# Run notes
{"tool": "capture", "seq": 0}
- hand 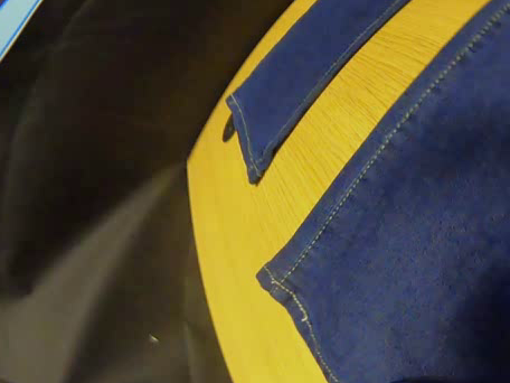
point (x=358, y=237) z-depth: 177 millimetres.
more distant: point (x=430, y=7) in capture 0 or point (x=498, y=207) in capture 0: Point (x=430, y=7) in capture 0.
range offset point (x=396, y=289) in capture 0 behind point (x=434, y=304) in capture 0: 21 millimetres.
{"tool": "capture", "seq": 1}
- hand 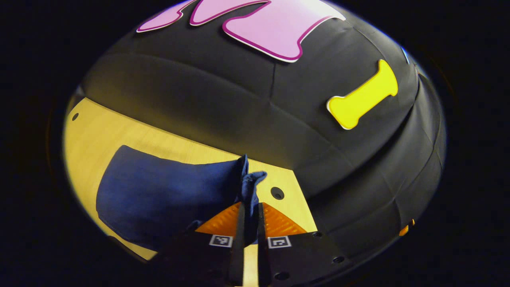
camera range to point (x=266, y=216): 100 millimetres.
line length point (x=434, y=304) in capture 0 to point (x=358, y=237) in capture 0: 61 millimetres.
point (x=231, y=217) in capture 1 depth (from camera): 94 millimetres.
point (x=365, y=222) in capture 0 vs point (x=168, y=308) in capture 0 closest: Point (x=365, y=222) in capture 0.
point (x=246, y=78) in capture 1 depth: 223 millimetres.
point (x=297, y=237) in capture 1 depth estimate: 58 millimetres.
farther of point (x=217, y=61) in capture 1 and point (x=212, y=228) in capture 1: Point (x=217, y=61) in capture 1.
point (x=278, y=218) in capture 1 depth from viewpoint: 95 millimetres.
